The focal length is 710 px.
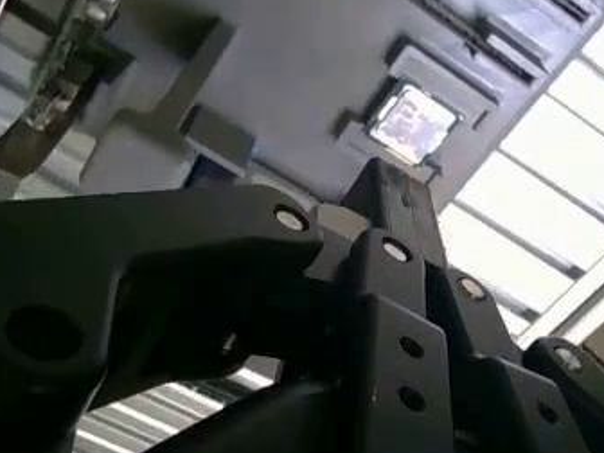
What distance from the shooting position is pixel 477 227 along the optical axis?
40.0 centimetres

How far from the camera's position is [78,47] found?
289 mm

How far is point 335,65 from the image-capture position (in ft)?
1.141

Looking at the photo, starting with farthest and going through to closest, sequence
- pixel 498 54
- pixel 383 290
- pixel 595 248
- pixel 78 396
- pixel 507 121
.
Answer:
1. pixel 595 248
2. pixel 507 121
3. pixel 498 54
4. pixel 383 290
5. pixel 78 396

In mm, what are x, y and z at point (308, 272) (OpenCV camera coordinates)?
(1, 7, 110)

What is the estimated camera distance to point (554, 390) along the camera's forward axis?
95 millimetres

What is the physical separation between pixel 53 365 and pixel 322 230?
0.062 metres

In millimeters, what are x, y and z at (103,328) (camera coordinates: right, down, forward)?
(-20, 10, 75)

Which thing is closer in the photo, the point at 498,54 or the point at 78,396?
the point at 78,396

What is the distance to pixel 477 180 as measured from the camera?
38.4cm

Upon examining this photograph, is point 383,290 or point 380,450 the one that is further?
point 383,290

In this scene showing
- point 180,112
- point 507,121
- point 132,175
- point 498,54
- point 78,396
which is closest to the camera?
point 78,396

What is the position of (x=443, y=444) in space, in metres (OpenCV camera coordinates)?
(0.015, 0.024, 0.076)

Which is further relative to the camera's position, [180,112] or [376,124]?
[376,124]

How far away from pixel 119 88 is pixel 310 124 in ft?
0.320

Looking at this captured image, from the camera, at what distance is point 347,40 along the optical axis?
34.1 centimetres

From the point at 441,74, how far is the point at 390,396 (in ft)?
0.916

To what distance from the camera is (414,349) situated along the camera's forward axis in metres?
0.092

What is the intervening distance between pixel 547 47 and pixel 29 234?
30.3 cm

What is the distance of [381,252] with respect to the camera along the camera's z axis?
11.4 cm

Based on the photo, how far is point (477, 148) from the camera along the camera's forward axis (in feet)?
1.194

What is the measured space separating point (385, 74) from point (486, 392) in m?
0.273
